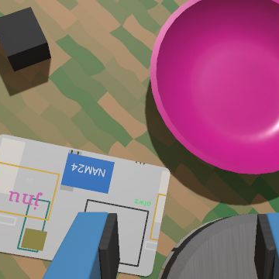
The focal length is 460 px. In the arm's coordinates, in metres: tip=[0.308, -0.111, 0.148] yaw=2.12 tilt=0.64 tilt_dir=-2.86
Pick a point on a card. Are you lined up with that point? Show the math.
Card: pixel (61, 187)
Going straight down, the gripper lands at: (144, 239)
Gap right in the image ≈ -0.040 m
Gap up in the image ≈ 0.025 m
Image right, in the arm's axes = (cos(yaw), sin(yaw)) = (cos(2.12), sin(2.12)) = (-0.522, 0.853)
Image up, in the arm's axes = (-sin(yaw), cos(yaw)) = (-0.853, -0.522)
Move = gap right * image right + gap up * image up = -0.040 * (-0.522, 0.853) + 0.025 * (-0.853, -0.522) = (0.000, -0.047) m
Goal = tip + move = (0.308, -0.111) + (0.000, -0.047) = (0.308, -0.158) m
Distance to move = sqrt(0.000^2 + (-0.047)^2) = 0.047 m
Lined up (within 0.02 m)? 0.047 >= 0.02, so no
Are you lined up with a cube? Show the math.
Cube: pixel (22, 39)
Going straight down, the gripper lands at: (144, 239)
Gap right in the image ≈ -0.061 m
Gap up in the image ≈ 0.091 m
Image right, in the arm's axes = (cos(yaw), sin(yaw)) = (cos(2.12), sin(2.12)) = (-0.522, 0.853)
Image up, in the arm's axes = (-sin(yaw), cos(yaw)) = (-0.853, -0.522)
Move = gap right * image right + gap up * image up = -0.061 * (-0.522, 0.853) + 0.091 * (-0.853, -0.522) = (-0.046, -0.100) m
Goal = tip + move = (0.308, -0.111) + (-0.046, -0.100) = (0.262, -0.211) m
Distance to move = sqrt((-0.046)^2 + (-0.100)^2) = 0.110 m
Lined up (within 0.02 m)? 0.110 >= 0.02, so no
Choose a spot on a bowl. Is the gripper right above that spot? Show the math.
Bowl: pixel (244, 83)
Going straight down, the gripper lands at: (144, 239)
Gap right in the image ≈ 0.053 m
Gap up in the image ≈ 0.084 m
Image right, in the arm's axes = (cos(yaw), sin(yaw)) = (cos(2.12), sin(2.12)) = (-0.522, 0.853)
Image up, in the arm's axes = (-sin(yaw), cos(yaw)) = (-0.853, -0.522)
Move = gap right * image right + gap up * image up = 0.053 * (-0.522, 0.853) + 0.084 * (-0.853, -0.522) = (-0.099, 0.001) m
Goal = tip + move = (0.308, -0.111) + (-0.099, 0.001) = (0.209, -0.110) m
Distance to move = sqrt((-0.099)^2 + 0.001^2) = 0.099 m
Lined up (within 0.02 m)? 0.099 >= 0.02, so no
